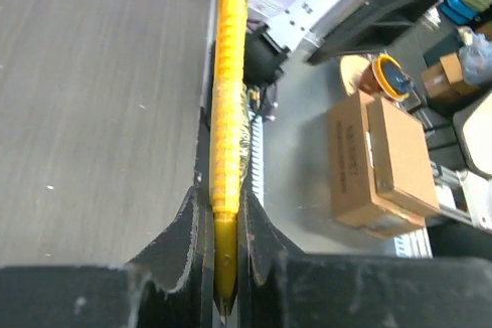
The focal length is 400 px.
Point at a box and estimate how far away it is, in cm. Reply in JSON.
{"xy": [404, 181], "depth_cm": 67.7}
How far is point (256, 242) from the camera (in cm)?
9.6
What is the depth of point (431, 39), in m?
3.881
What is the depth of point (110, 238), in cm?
48.9
